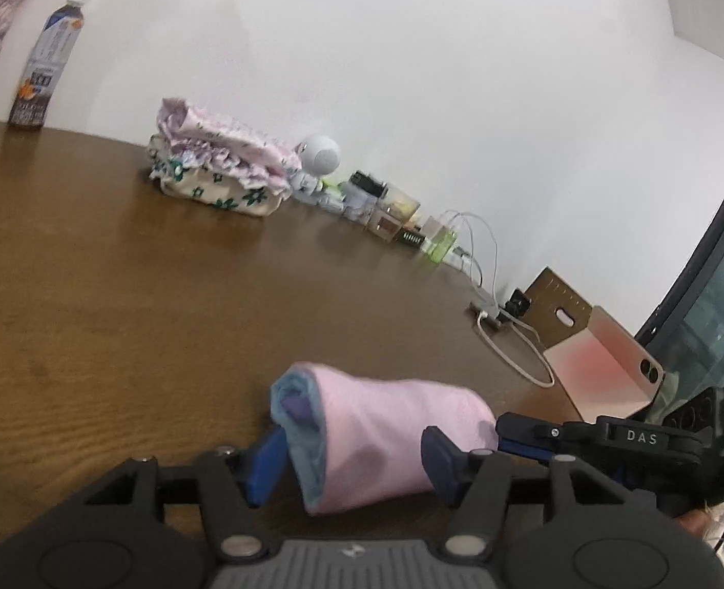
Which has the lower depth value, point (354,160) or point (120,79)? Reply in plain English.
Point (120,79) is in front.
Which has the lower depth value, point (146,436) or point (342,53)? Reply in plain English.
Point (146,436) is in front.
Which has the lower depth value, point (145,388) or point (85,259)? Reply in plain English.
Point (145,388) is in front.
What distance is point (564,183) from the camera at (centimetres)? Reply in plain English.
Looks like 140.5 centimeters.
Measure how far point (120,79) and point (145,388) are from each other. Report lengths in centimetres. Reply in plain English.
~54.6 centimeters
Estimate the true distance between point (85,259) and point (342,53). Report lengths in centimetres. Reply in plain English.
I'd say 62.7 centimeters.
